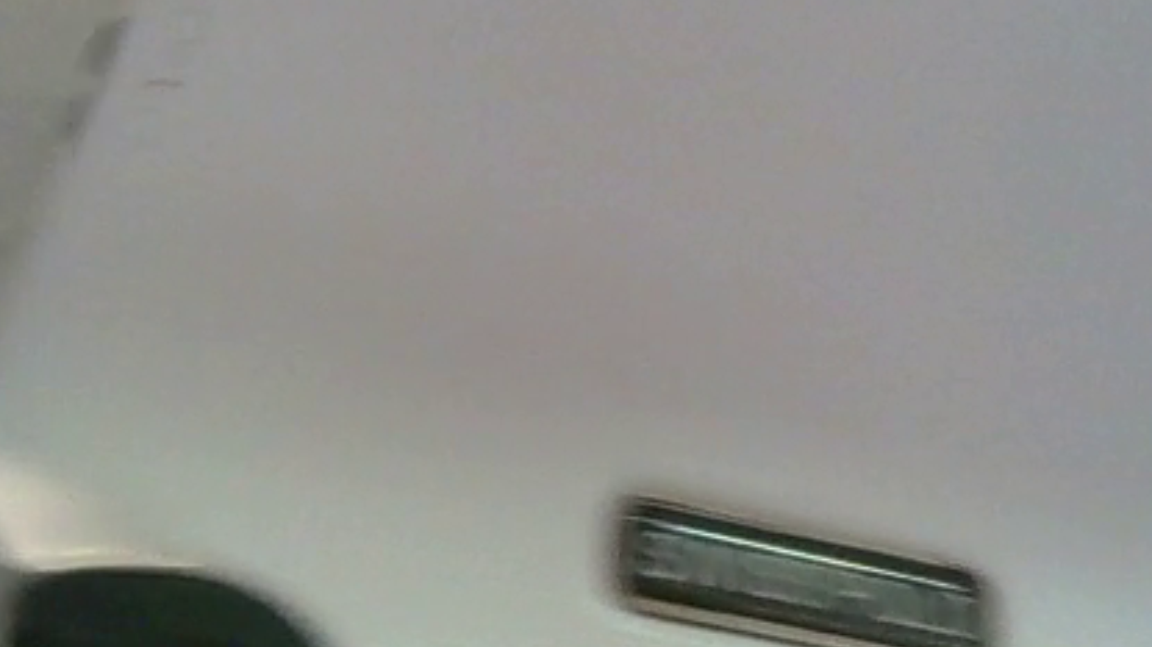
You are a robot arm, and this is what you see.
Output the position of the luggage relative to the camera: x, y, z in inches, axes x right, y down, z forward. -> (1.1, -1.0, 6.7)
position of the small metal nameplate wrt camera, x right, y down, z forward, units inches? -> (1.3, 1.3, 5.6)
